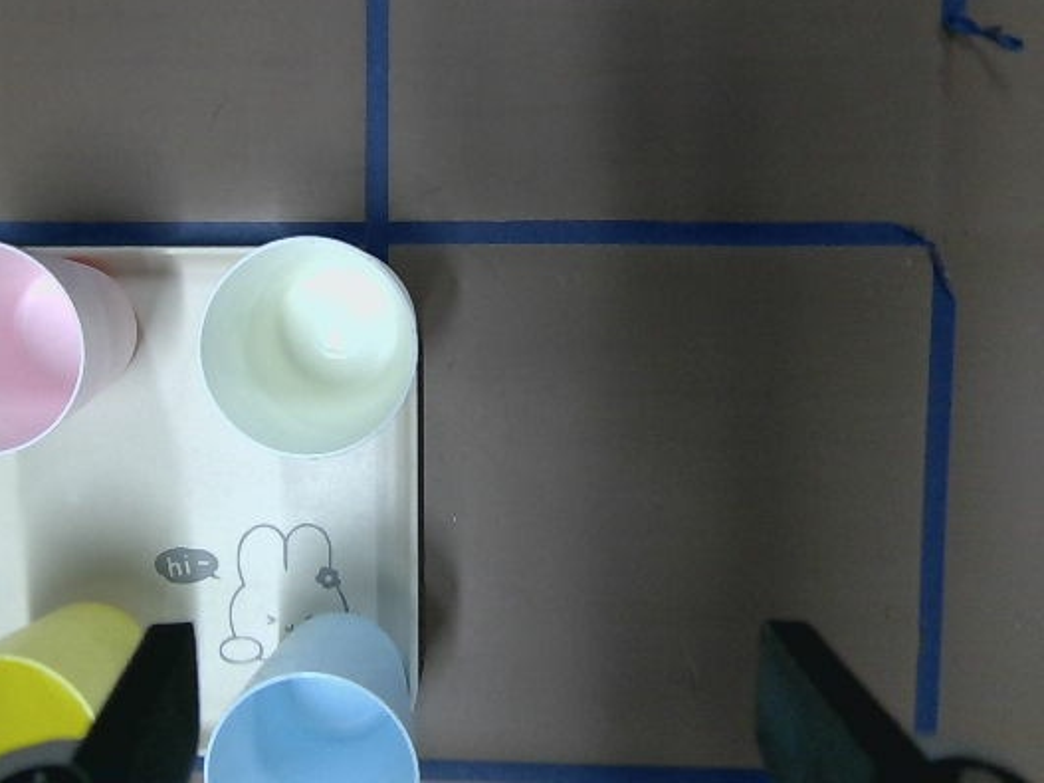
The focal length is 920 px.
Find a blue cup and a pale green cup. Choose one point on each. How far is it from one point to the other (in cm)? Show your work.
Blue cup: pixel (312, 724), depth ≈ 40.7 cm
Pale green cup: pixel (308, 343), depth ≈ 40.1 cm
Difference across the image ≈ 16.9 cm
Depth difference = 40.7 − 40.1 = 0.6 cm
Distance = √(difference across the image² + depth difference²) = √(16.9² + 0.6²) = 16.9 cm
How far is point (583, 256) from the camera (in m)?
0.394
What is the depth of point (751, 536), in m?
0.399
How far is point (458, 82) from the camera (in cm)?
39.2
